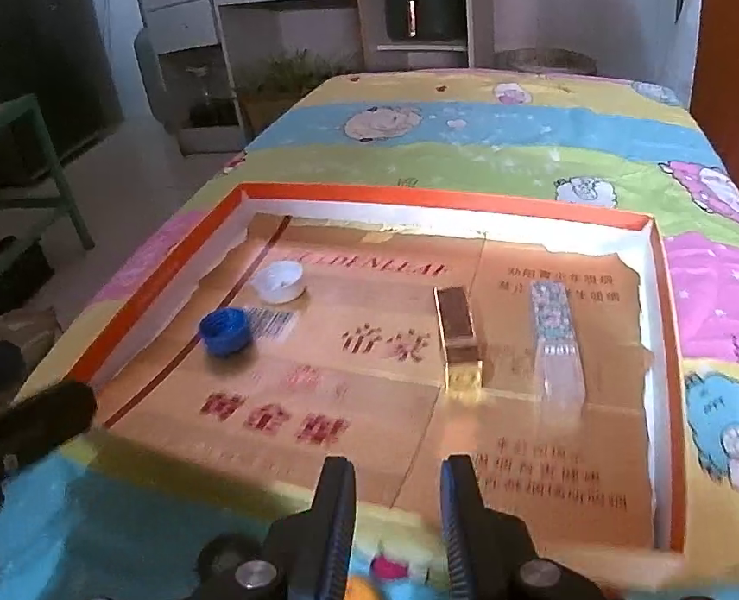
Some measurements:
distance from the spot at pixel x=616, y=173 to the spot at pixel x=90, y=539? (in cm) approx 46.4 centimeters
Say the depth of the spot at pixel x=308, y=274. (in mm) About 346 millimeters from the camera.
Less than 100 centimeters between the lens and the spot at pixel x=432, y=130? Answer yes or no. yes
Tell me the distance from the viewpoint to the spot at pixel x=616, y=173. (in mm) Looks like 416 millimeters.
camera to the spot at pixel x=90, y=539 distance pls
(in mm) 213 millimeters or so.
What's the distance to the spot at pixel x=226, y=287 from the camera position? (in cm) The camera is 34.9 centimeters from the spot at pixel x=226, y=287.
